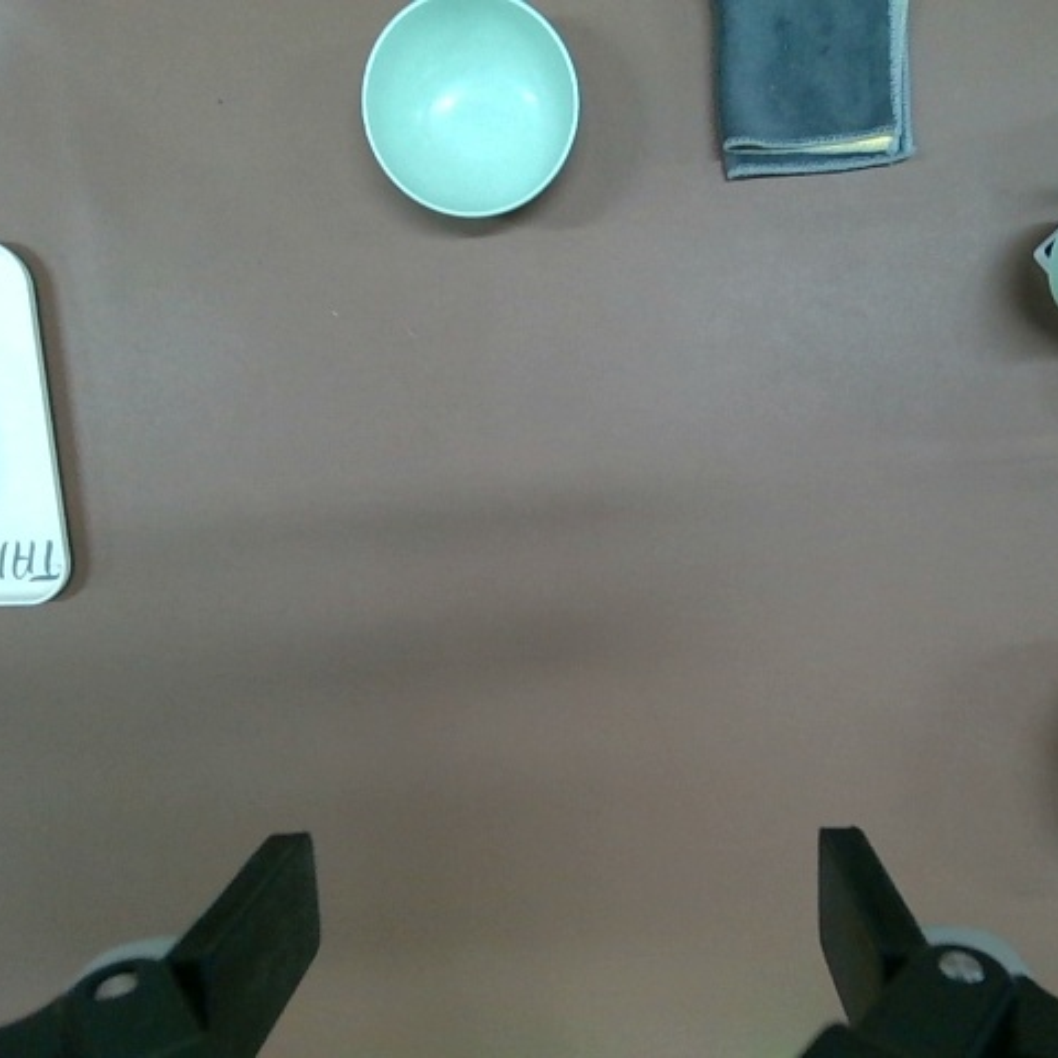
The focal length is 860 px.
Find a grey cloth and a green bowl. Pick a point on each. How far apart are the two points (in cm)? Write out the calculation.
Grey cloth: pixel (810, 71), depth: about 55.0 cm
Green bowl: pixel (472, 78), depth: about 55.9 cm
Offset in the image plane: about 22.0 cm
Depth offset = 55.9 - 55.0 = 0.9 cm
Distance = sqrt(offset in the image plane^2 + depth offset^2) = sqrt(22.0^2 + 0.9^2) = 22.0 cm
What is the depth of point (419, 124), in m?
0.560
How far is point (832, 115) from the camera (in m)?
0.554
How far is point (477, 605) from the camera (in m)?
0.632
